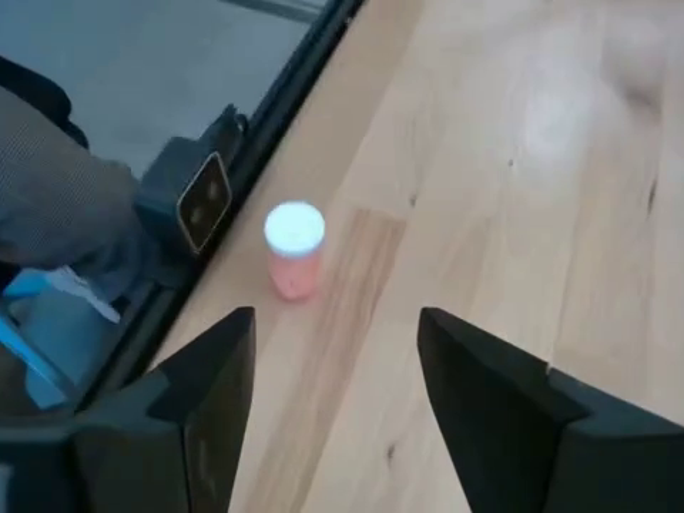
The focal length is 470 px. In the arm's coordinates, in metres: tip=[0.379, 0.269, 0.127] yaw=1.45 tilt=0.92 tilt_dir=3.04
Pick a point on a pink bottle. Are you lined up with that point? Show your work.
Pink bottle: at (294, 225)
Spot straight below the gripper: (330, 442)
Error right in the image ≈ -0.016 m
Error up in the image ≈ 0.080 m
Image right, in the arm's axes = (cos(yaw), sin(yaw)) = (cos(1.45), sin(1.45)) = (0.121, 0.993)
Image up, in the arm's axes = (-sin(yaw), cos(yaw)) = (-0.993, 0.121)
Move = error right × image right + error up × image up = -0.016 × (0.121, 0.993) + 0.080 × (-0.993, 0.121) = (-0.081, -0.006) m
Target = tip + move = (0.379, 0.269) + (-0.081, -0.006) = (0.298, 0.263) m
Length of the move = √((-0.081)² + (-0.006)²) = 0.081 m
Lined up (within 0.02 m)? 0.081 ≥ 0.02, so no
